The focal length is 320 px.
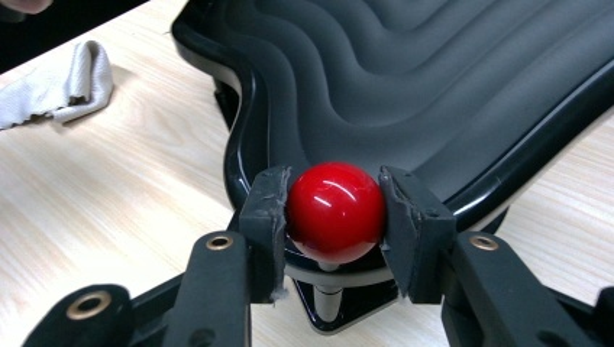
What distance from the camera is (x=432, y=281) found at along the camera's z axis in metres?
0.075

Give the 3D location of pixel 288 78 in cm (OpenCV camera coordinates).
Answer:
(-1.1, -5.9, 19.7)

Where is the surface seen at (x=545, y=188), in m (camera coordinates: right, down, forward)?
(0.202, 0.013, 0.264)

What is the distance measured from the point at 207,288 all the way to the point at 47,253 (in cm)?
27.1

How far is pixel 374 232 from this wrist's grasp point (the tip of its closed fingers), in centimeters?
2.6

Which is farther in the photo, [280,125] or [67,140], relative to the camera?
[67,140]

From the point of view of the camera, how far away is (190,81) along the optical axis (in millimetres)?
374

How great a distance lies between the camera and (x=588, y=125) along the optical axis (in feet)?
0.396

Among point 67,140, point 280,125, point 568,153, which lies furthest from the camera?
point 67,140

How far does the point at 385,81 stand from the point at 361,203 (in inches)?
4.08

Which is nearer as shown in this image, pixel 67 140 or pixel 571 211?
pixel 571 211

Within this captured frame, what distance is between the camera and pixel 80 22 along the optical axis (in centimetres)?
49.8

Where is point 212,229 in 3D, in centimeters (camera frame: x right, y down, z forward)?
(-7.6, 4.5, 25.3)

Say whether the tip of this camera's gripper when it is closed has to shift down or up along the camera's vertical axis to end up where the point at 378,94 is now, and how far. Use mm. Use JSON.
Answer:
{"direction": "up", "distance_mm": 49}

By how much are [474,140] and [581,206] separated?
0.636 feet

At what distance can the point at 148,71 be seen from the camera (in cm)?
39.1

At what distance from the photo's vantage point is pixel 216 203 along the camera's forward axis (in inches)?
10.55

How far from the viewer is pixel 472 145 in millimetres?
135

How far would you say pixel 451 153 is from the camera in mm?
133

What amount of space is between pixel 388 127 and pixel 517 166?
5.9 cm

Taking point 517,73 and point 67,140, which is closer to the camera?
point 517,73

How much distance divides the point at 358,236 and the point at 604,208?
0.906 feet

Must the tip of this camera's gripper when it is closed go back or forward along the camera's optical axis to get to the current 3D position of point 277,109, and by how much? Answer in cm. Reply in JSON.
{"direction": "forward", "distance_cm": 7.7}

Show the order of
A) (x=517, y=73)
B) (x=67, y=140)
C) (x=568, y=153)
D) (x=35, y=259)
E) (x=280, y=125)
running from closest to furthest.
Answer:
(x=517, y=73) < (x=280, y=125) < (x=35, y=259) < (x=568, y=153) < (x=67, y=140)

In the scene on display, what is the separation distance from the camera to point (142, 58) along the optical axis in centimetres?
40.9

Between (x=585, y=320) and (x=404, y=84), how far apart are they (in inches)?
5.12

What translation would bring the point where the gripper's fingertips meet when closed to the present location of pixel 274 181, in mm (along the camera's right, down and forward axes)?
(-18, -4, -19)
